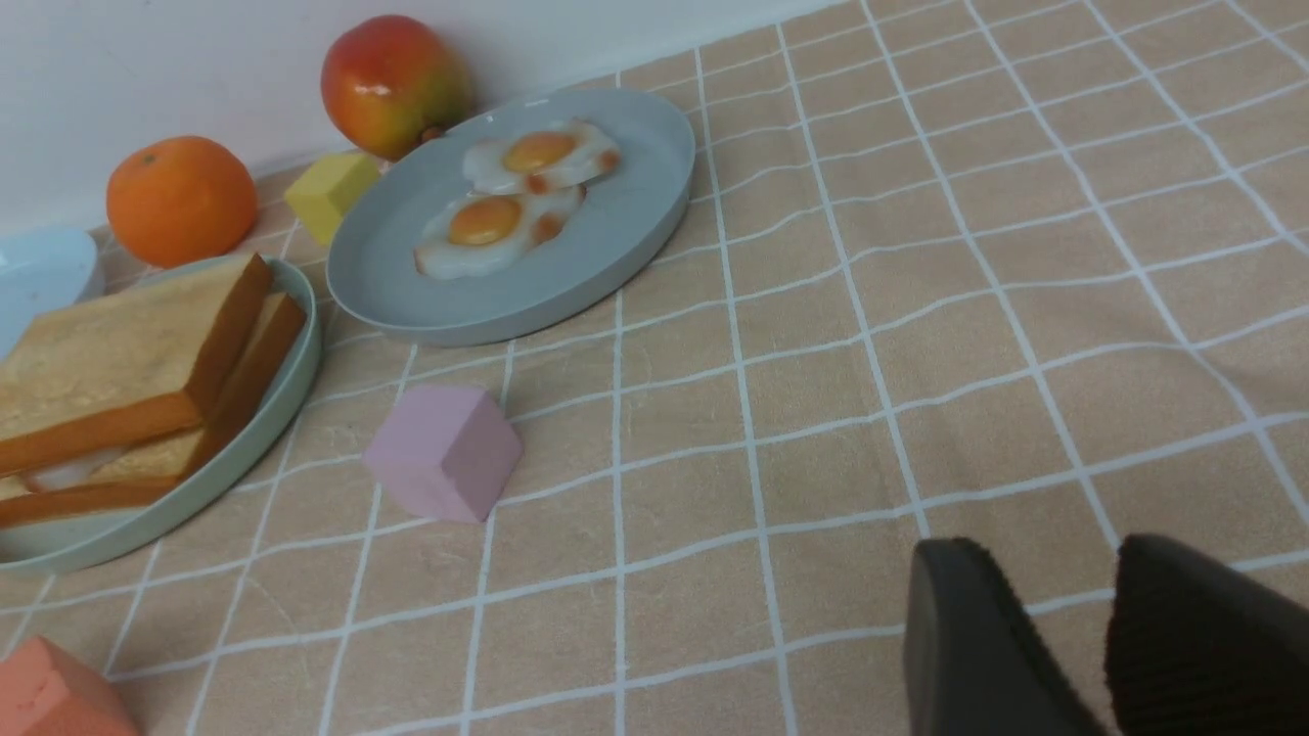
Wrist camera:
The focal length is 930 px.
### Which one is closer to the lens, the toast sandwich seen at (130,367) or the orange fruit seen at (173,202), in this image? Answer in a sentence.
In the depth comparison of the toast sandwich seen at (130,367) and the orange fruit seen at (173,202), the closer one is the toast sandwich.

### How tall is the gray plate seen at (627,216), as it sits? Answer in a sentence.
As it sits, the gray plate seen at (627,216) is 18 millimetres tall.

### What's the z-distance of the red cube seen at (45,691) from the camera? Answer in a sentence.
From the viewpoint of this photo, the red cube seen at (45,691) is 286 millimetres away.

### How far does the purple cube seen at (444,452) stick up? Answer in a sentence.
As it sits, the purple cube seen at (444,452) is 34 millimetres tall.

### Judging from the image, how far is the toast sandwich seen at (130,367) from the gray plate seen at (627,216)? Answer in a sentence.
The distance of the toast sandwich seen at (130,367) from the gray plate seen at (627,216) is about 220 millimetres.

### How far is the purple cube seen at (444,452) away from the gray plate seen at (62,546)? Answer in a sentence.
As the crow flies, the purple cube seen at (444,452) to the gray plate seen at (62,546) is 196 millimetres.

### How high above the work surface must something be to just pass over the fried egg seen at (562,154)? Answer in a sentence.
The top of the fried egg seen at (562,154) is 18 millimetres above the work surface.

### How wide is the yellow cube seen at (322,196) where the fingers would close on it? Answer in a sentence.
From the image, the width of the yellow cube seen at (322,196) is estimated at 48 millimetres.

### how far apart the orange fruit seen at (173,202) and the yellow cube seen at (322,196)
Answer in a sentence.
The distance separating the orange fruit seen at (173,202) and the yellow cube seen at (322,196) is roughly 93 millimetres.

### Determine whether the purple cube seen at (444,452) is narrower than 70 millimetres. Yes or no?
yes

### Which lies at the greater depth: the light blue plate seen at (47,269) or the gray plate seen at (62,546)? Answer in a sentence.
Between the light blue plate seen at (47,269) and the gray plate seen at (62,546), the more distant from the lens is the light blue plate.

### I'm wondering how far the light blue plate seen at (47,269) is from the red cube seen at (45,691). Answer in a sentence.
The Euclidean distance from the red cube seen at (45,691) to the light blue plate seen at (47,269) measures 380 millimetres.

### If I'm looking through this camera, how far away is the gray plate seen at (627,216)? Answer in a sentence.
The distance between the camera and the gray plate seen at (627,216) comes out to 435 millimetres.

